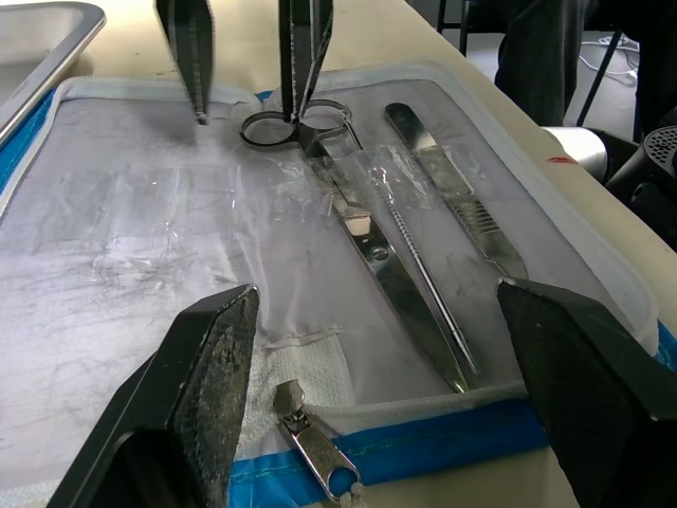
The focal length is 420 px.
What's the range from the camera to the point at (398, 481) (inches)?
=> 3.2 in
What's the range from the camera to the point at (616, 356) (inches)?
=> 2.4 in
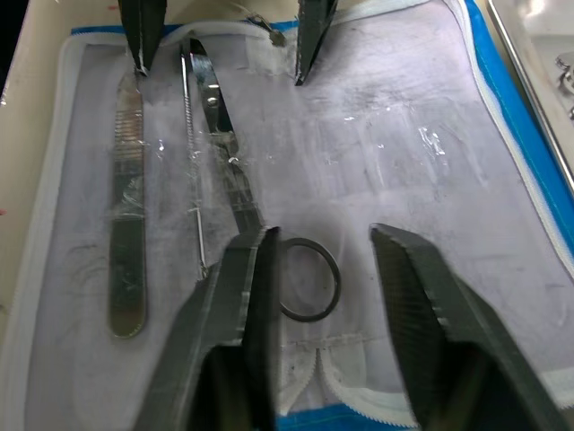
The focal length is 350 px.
What's the range from the camera to the point at (480, 26) (inches)?
=> 6.4 in
What's the range from the camera to the point at (510, 312) (inches)?
=> 4.2 in
